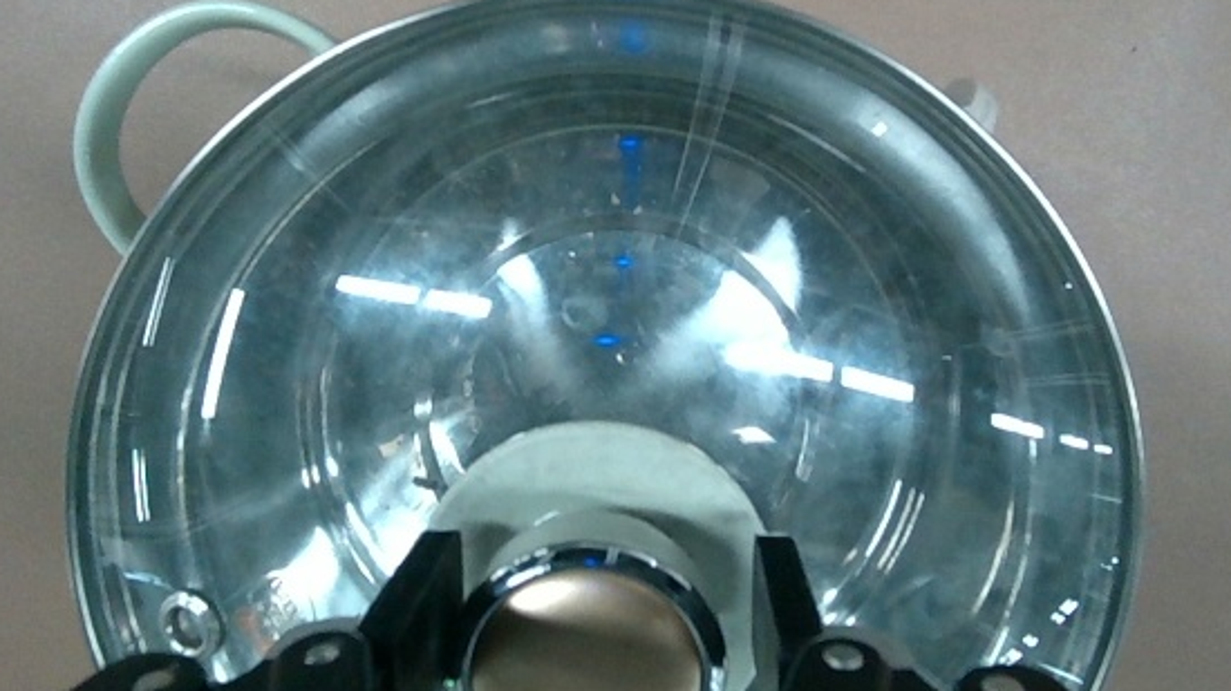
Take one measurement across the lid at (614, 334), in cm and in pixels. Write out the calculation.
Actual size ≈ 22.8 cm
Endpoints: (99, 324), (1118, 345)
Size in pixels = √((1118 − 99)² + (345 − 324)²) = 1019 px
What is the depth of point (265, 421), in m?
0.218
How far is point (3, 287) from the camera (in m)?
0.320
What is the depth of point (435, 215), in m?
0.215
